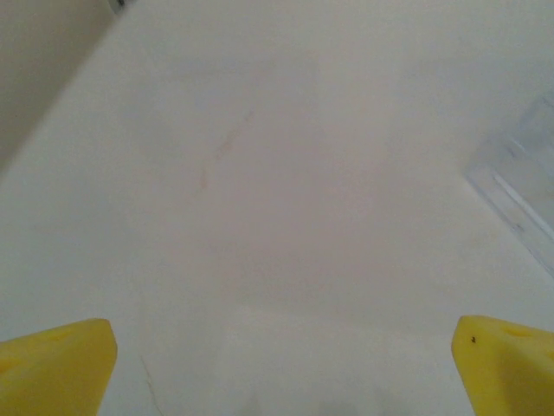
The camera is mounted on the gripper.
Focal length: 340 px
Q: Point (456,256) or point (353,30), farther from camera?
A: point (353,30)
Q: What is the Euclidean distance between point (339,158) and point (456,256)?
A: 0.106 metres
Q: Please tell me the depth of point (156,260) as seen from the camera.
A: 0.235 metres
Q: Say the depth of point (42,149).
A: 0.315 metres
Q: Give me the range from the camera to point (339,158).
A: 0.261 metres
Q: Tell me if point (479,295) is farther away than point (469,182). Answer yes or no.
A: no
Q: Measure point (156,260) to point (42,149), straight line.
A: 0.181 metres
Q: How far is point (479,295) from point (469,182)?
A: 0.081 metres
